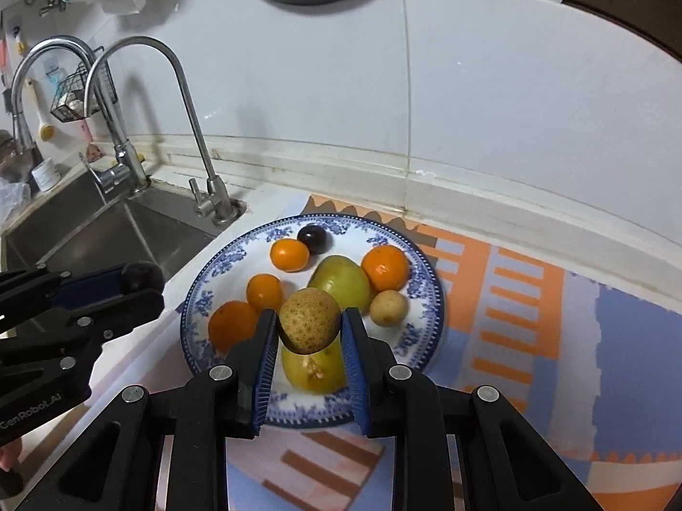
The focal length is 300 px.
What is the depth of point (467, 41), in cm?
19.2
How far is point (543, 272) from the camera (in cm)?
22.2
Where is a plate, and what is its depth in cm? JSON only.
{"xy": [244, 258], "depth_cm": 29.3}
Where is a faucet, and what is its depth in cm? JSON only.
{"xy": [217, 203], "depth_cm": 37.5}
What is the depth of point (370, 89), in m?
0.278
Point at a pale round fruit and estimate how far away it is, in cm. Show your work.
Location: (311, 314)
Opposite edges: (310, 287), (310, 353)
Apparent size = 353 - 287 = 66 px
Physical size ≈ 2.7 cm
Depth = focal length × physical size / apparent size = 300 × 2.7 / 66 = 12.3 cm
